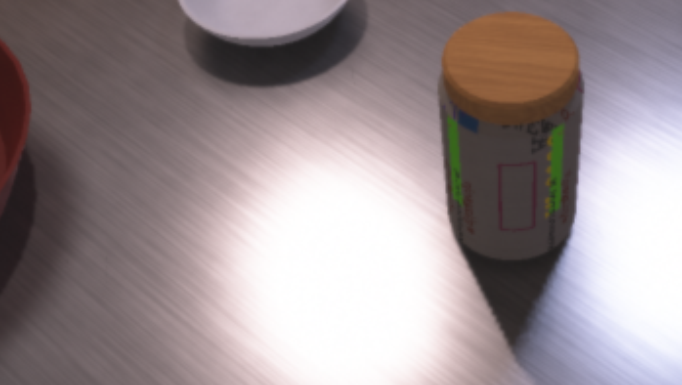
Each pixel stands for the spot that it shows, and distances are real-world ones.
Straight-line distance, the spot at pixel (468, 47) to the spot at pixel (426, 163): 5.2 inches.
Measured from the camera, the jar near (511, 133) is 20.2 inches away.
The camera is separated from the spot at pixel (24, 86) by 26.0 inches.
